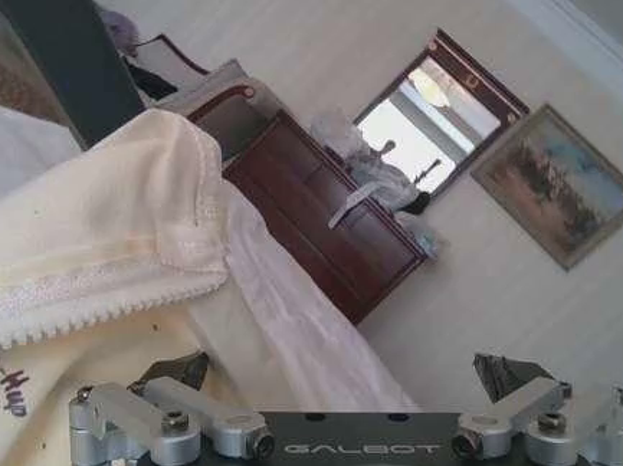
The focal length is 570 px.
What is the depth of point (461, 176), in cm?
343.4
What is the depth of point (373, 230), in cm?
307.2
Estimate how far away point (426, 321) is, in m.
3.476
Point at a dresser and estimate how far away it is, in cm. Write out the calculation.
Pixel: (295, 183)
Opposite edges: (252, 145), (392, 290)
Size in pixels = √((392 - 252)² + (290 - 145)²) = 202 px
Real size ≈ 114.0 cm
Depth = focal length × real size / size in pixels = 570 × 114.0 / 202 = 321.7 cm
